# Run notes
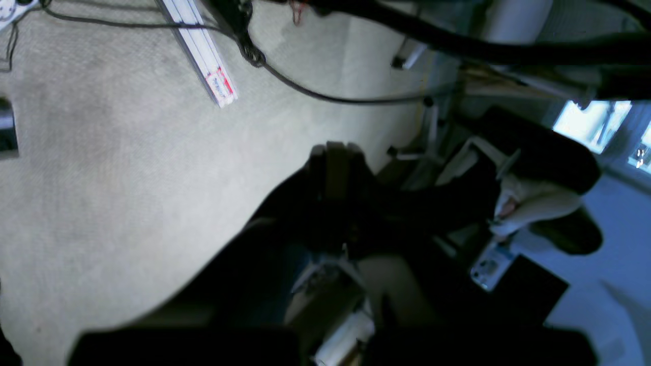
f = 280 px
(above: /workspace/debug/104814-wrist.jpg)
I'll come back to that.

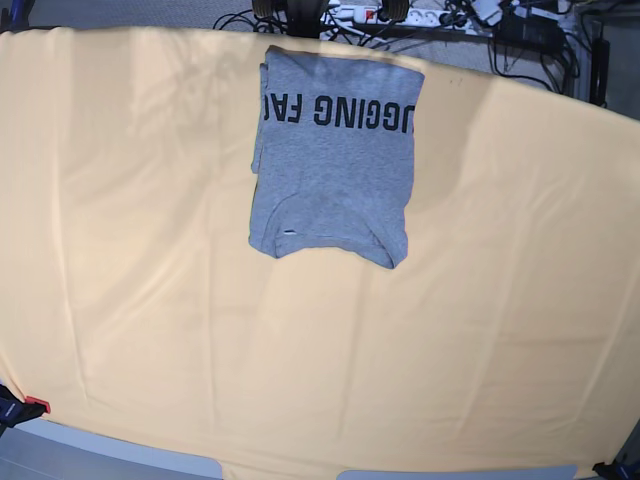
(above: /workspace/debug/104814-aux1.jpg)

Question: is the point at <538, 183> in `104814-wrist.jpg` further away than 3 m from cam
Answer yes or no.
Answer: No

